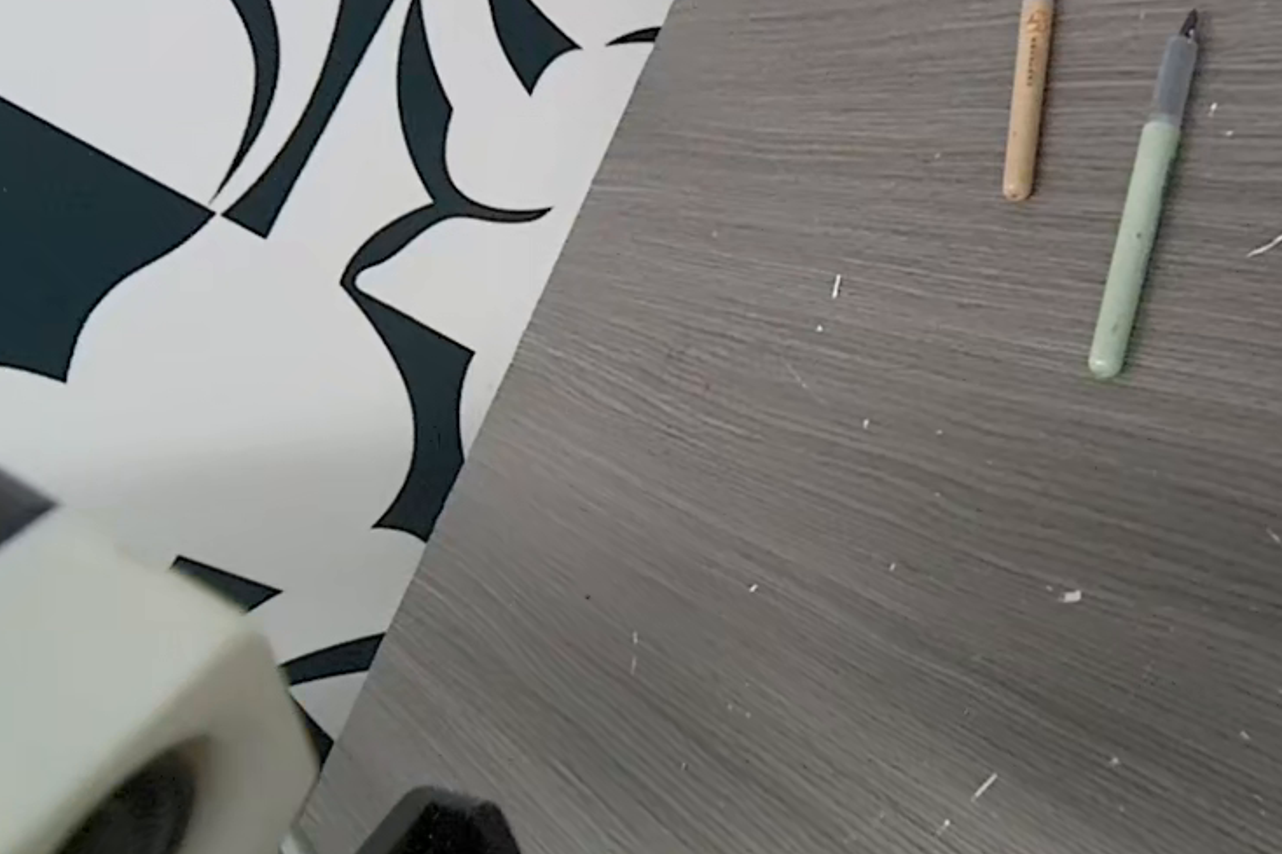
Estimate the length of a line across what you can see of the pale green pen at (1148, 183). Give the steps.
Actual size ~ 12.3 cm
Edge pixels: (1100, 378), (1192, 12)
Size in pixels = sqrt((1192 - 1100)**2 + (378 - 12)**2) = 377 px
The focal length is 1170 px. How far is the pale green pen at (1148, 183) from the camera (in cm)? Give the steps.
Distance from the camera = focal length * actual size / size in pixels = 1170 * 12.3 / 377 = 38.2 cm
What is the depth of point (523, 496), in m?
0.597
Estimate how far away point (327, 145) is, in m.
0.651
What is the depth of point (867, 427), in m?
0.437
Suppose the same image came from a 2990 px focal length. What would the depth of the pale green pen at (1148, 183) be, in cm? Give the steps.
Distance from the camera = focal length * actual size / size in pixels = 2990 * 12.3 / 377 = 97.6 cm
